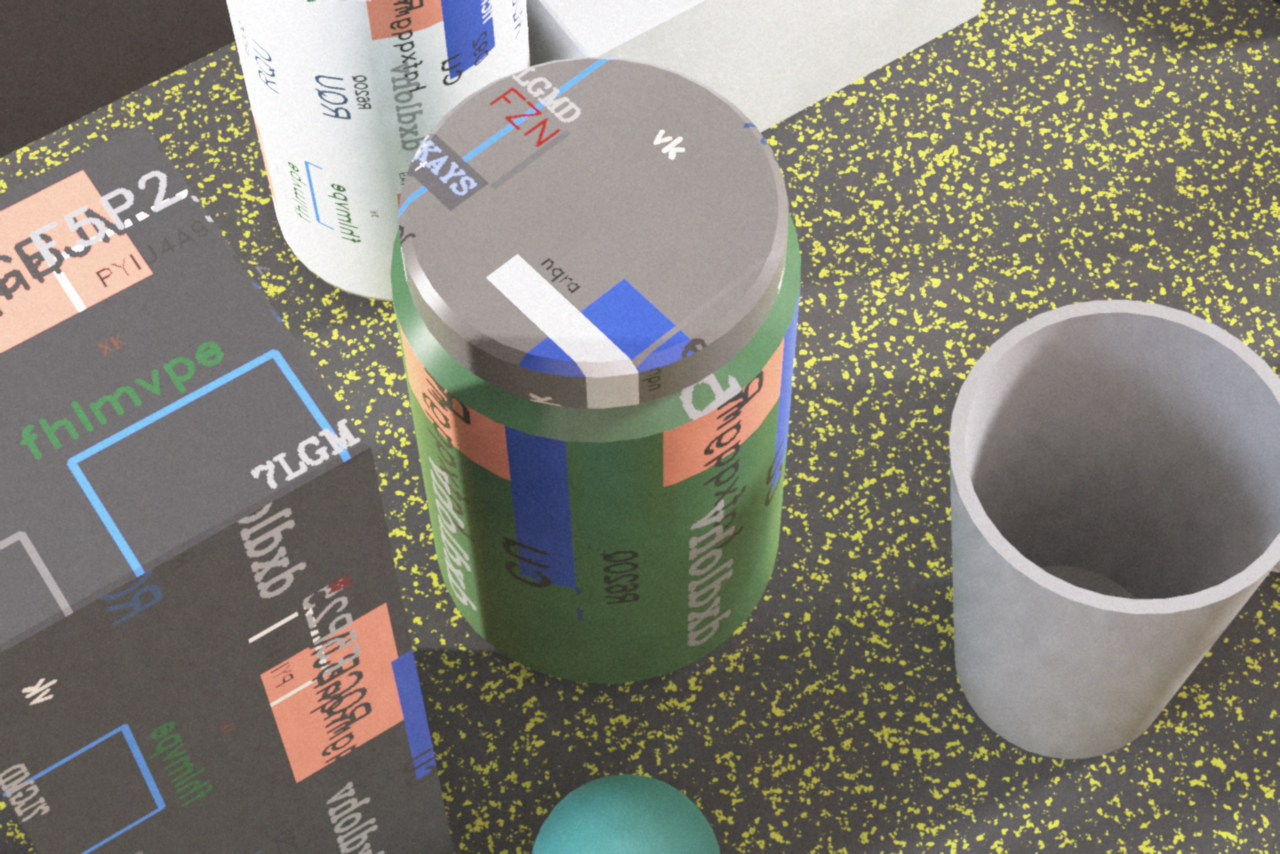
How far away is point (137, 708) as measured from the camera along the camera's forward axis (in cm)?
38.7

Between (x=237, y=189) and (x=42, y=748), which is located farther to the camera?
(x=237, y=189)

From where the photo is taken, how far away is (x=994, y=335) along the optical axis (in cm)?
60.8

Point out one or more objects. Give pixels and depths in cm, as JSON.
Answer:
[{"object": "jar", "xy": [599, 362], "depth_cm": 44.7}]

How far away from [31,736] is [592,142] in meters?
0.16

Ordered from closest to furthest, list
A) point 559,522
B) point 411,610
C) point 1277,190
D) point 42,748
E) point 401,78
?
point 42,748, point 559,522, point 401,78, point 411,610, point 1277,190

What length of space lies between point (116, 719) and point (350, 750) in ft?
0.22

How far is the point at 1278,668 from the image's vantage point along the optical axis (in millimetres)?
562

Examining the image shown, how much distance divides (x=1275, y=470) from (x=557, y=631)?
0.505 feet

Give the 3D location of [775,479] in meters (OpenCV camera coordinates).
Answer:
(0.029, 0.011, 0.525)

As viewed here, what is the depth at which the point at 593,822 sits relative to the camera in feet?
1.66

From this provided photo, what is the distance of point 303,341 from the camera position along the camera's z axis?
609mm

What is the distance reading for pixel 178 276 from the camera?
1.255ft

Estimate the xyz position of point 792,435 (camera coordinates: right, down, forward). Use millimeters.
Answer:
(36, 2, 594)

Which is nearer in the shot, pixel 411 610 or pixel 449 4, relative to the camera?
pixel 449 4

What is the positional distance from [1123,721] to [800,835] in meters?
0.07

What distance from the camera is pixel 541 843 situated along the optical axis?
1.680 ft

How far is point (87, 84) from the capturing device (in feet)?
3.88
